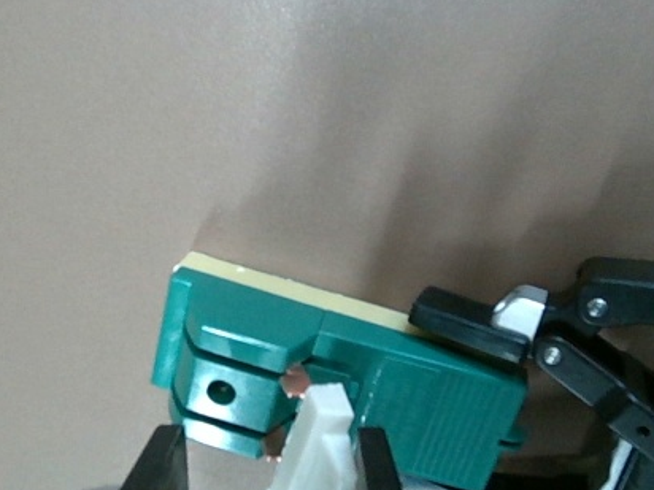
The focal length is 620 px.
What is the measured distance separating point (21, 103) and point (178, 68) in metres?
0.06

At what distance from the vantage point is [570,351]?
0.570 ft

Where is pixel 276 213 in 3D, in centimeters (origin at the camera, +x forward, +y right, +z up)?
(20.9, -1.7, 1.1)

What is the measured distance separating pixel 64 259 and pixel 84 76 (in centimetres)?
6.7

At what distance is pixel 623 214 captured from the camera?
0.20 m

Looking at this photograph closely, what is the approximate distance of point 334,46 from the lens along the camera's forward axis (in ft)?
0.63

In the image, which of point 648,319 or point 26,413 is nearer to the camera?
point 648,319

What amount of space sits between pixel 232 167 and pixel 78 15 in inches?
2.78

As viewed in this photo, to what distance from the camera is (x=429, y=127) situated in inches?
7.73

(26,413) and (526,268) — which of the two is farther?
(26,413)

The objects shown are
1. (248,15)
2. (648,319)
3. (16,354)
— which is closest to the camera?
(648,319)

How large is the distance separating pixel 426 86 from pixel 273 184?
5.8 cm

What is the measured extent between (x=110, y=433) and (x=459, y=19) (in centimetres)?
19.9

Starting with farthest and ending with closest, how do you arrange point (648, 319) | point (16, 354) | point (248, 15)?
1. point (16, 354)
2. point (248, 15)
3. point (648, 319)

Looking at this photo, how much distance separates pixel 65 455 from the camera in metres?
0.25

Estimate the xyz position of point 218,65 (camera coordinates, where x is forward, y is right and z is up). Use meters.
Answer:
(0.198, -0.035, 0.058)

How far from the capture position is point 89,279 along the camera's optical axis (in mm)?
223

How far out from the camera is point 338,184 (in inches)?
8.05

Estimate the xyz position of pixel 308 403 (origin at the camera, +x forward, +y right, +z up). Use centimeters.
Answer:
(15.8, -0.5, -4.1)

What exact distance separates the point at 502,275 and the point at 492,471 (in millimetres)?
69

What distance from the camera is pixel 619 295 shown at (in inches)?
6.53

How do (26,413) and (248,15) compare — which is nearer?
(248,15)

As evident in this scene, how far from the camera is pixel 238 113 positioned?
201 millimetres
